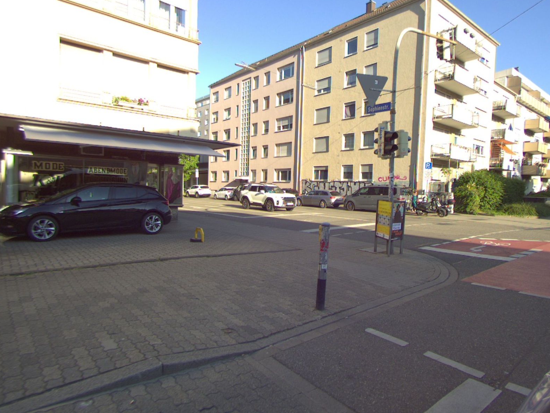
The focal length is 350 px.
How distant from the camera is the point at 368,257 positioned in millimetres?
7653

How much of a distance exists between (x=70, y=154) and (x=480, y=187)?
78.9 feet

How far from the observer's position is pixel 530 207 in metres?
22.2

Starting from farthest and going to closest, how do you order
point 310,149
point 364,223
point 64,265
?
1. point 310,149
2. point 364,223
3. point 64,265

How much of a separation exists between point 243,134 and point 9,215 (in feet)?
123

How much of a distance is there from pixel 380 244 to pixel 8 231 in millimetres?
9278

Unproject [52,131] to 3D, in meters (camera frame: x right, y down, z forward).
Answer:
(-5.82, -1.87, 9.09)

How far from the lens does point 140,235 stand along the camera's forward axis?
380 inches

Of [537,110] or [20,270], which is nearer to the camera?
[20,270]

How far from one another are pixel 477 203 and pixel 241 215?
642 inches

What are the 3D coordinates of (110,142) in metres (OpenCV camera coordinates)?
(-4.45, -1.67, 9.39)

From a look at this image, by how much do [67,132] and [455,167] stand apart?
1134 inches

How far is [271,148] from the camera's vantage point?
39.9m

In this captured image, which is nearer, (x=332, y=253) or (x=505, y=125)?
(x=332, y=253)

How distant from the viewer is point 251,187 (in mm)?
24050

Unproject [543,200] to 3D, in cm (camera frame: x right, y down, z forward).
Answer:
(1878, -39, 2415)

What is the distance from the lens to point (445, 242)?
9.94m

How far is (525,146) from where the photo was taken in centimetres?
4188

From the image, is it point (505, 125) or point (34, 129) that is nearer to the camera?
point (34, 129)

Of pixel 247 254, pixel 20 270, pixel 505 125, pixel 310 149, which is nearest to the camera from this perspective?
pixel 20 270

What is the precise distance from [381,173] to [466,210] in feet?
23.8

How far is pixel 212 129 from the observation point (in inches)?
1992

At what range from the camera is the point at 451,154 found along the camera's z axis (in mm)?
25420
